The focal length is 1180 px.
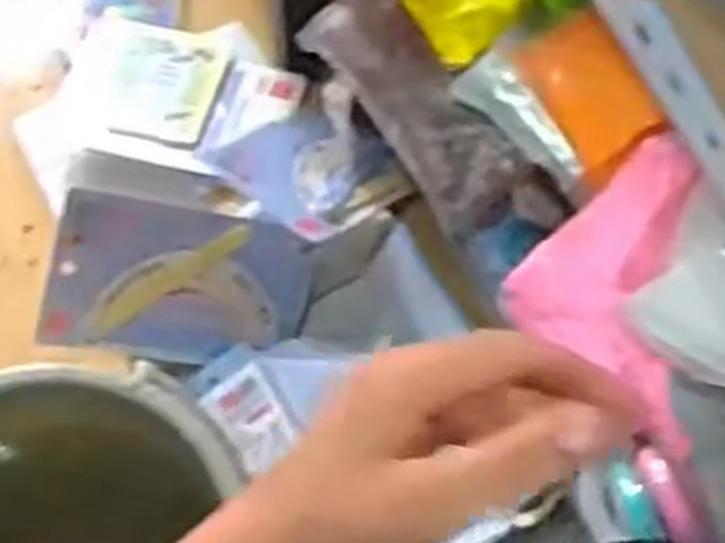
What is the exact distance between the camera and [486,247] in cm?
88.7

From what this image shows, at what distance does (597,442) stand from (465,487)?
0.041 meters

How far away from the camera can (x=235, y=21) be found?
111.5 centimetres

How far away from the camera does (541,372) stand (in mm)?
370

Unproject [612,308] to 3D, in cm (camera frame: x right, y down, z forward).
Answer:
(15.1, 2.2, 71.3)

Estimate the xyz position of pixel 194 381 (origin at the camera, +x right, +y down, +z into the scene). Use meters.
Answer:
(-0.129, 0.084, 0.916)

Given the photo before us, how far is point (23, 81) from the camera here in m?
1.077

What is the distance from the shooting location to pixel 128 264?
35.35 inches

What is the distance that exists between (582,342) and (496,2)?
23.6 cm

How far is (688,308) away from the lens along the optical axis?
63.1 centimetres

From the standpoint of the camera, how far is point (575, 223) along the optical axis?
72.9 centimetres

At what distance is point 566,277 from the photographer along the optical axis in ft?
2.402

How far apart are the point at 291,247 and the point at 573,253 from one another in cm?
27.5

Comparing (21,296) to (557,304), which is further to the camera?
(21,296)

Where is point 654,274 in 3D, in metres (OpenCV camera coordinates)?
(0.168, 0.002, 0.677)

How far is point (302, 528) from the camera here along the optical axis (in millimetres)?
351

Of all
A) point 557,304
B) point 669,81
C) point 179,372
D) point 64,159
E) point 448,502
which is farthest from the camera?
point 64,159

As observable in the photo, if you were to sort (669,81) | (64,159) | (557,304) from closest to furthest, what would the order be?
(669,81) → (557,304) → (64,159)

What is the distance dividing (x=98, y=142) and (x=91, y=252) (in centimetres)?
18.5

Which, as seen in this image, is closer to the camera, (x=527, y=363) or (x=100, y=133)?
(x=527, y=363)

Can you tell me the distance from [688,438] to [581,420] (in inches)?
13.07

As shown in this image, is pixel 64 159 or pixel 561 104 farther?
pixel 64 159

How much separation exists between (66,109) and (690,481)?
2.159ft
